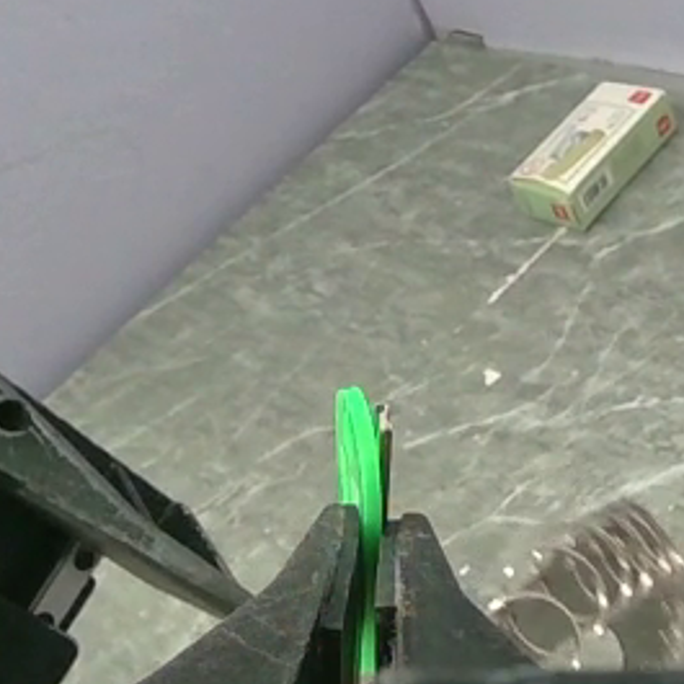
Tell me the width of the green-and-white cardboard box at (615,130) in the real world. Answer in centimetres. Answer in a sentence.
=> The true width of the green-and-white cardboard box at (615,130) is 6.2 cm.
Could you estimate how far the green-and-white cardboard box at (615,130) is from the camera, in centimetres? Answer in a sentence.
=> The distance from the camera to the green-and-white cardboard box at (615,130) is 67.8 cm.
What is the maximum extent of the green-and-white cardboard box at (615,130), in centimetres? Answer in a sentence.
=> Taking its longest dimension, the green-and-white cardboard box at (615,130) measures about 11.9 cm.
